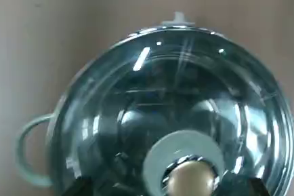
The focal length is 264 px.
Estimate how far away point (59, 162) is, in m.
0.242
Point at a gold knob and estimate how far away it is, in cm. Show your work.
Pixel: (188, 182)
Opposite edges: (167, 181), (214, 186)
Size in pixels = sqrt((214 - 167)**2 + (186 - 181)**2) = 47 px
Actual size ~ 3.6 cm
Distance from the camera = focal length * actual size / size in pixels = 264 * 3.6 / 47 = 20.2 cm
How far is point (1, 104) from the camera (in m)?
0.348
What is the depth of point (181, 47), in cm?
24.5
